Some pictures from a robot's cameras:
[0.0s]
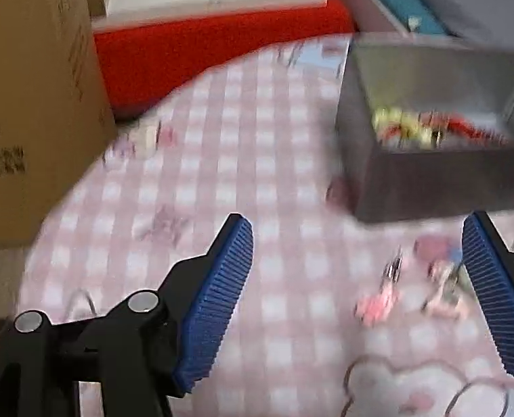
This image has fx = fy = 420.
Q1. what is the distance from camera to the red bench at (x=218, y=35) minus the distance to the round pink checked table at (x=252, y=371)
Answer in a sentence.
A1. In this image, the red bench at (x=218, y=35) is behind the round pink checked table at (x=252, y=371) by roughly 86.0 centimeters.

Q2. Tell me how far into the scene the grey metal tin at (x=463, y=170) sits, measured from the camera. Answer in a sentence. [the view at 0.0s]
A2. The camera is separated from the grey metal tin at (x=463, y=170) by 19.6 centimeters.

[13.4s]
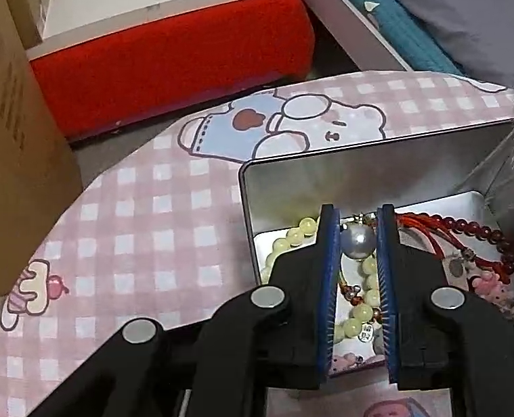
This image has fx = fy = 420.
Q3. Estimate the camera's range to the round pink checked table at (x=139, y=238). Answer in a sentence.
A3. The distance from the camera to the round pink checked table at (x=139, y=238) comes out to 23.4 centimeters.

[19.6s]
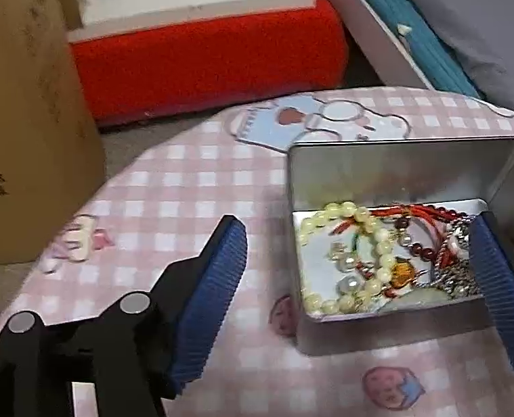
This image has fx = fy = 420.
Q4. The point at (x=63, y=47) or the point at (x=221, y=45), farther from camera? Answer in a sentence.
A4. Between the point at (x=63, y=47) and the point at (x=221, y=45), the one lying at greater depth is the point at (x=221, y=45).

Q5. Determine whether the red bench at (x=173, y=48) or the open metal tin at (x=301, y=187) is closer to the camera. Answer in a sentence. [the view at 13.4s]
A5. Of the red bench at (x=173, y=48) and the open metal tin at (x=301, y=187), the camera is closer to the open metal tin.

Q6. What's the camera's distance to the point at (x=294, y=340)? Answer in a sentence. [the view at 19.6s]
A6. The camera sees the point at (x=294, y=340) at a depth of 22.1 centimeters.

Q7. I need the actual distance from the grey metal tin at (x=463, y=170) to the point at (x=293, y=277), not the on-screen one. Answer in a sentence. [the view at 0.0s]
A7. The 3D distance between the grey metal tin at (x=463, y=170) and the point at (x=293, y=277) comes to 10.5 centimeters.

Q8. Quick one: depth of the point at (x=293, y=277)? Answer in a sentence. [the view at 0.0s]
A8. Relative to the camera, the point at (x=293, y=277) sits at a depth of 21.8 centimeters.

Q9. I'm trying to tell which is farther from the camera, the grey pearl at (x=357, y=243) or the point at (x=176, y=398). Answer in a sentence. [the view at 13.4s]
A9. Comparing the point at (x=176, y=398) and the grey pearl at (x=357, y=243), the more distant object is the grey pearl at (x=357, y=243).

